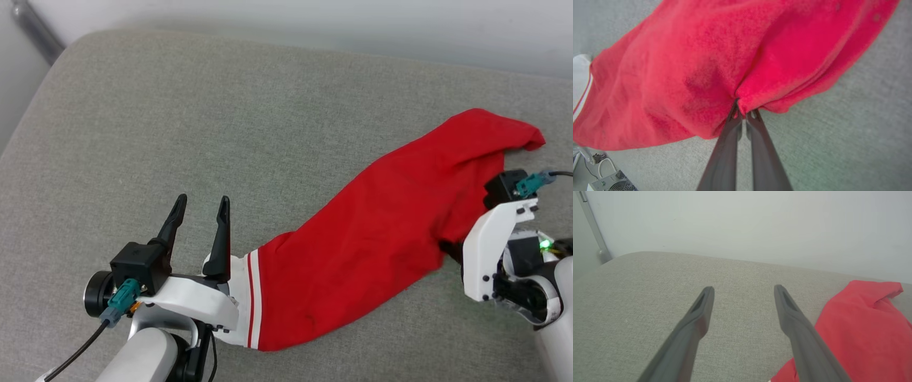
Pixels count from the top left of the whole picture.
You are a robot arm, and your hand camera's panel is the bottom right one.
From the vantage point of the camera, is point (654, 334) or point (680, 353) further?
point (654, 334)

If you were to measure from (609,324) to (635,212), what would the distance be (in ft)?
1.644

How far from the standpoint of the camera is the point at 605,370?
183 mm

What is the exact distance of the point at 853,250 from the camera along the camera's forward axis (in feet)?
1.793

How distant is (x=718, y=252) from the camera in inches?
24.18

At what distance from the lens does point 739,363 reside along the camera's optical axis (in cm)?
19.7

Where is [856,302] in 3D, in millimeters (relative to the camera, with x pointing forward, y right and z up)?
(267, 212, -30)

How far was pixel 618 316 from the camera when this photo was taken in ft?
0.799

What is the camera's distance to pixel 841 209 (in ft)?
1.548

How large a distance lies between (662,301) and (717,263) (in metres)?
0.179

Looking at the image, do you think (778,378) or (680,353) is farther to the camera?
(778,378)

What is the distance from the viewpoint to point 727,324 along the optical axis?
0.792ft

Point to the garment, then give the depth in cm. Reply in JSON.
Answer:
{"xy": [866, 337], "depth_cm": 21.1}

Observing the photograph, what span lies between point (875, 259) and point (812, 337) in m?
0.716

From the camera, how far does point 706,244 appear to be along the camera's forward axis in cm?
59.9

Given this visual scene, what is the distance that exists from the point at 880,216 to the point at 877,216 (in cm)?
1.2

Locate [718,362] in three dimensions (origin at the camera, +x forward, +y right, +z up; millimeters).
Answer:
(197, -30, -96)

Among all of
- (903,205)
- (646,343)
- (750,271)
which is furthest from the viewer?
(903,205)
